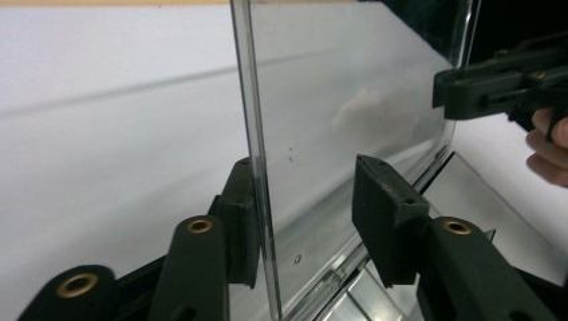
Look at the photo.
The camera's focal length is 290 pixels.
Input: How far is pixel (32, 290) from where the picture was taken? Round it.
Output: About 11 cm.
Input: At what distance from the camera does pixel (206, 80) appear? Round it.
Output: About 21 cm.
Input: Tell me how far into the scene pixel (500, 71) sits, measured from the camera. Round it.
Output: About 19 cm.
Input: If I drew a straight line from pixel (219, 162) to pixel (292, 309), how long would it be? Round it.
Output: About 11 cm.
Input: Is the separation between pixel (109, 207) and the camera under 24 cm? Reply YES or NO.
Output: YES.
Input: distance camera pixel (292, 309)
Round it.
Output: About 9 cm.
